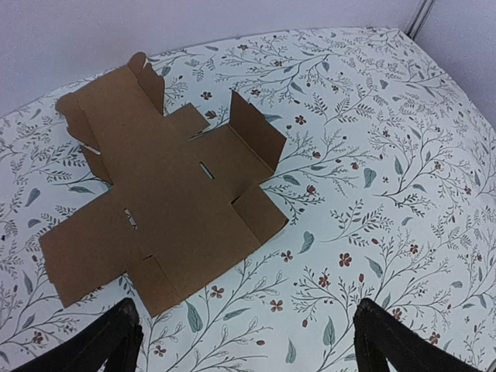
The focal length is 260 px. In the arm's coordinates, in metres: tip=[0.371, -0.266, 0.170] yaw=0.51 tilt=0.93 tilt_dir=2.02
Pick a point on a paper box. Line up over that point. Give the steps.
Paper box: at (167, 204)
Going straight down, the gripper lands at: (232, 314)
Offset right in the picture ~ -0.077 m
Offset up in the picture ~ 0.116 m
Picture right, in the arm's axes = (cos(yaw), sin(yaw)) = (cos(0.51), sin(0.51)) = (0.873, 0.488)
Picture up, in the arm's axes = (-sin(yaw), cos(yaw)) = (-0.488, 0.873)
Move = offset right * picture right + offset up * picture up = -0.077 * (0.873, 0.488) + 0.116 * (-0.488, 0.873) = (-0.124, 0.064) m
New position = tip + move = (0.371, -0.266) + (-0.124, 0.064) = (0.247, -0.202) m
Distance to move = sqrt((-0.124)**2 + 0.064**2) = 0.140 m
Lined up before moving (within 0.02 m)? 0.140 >= 0.02, so no
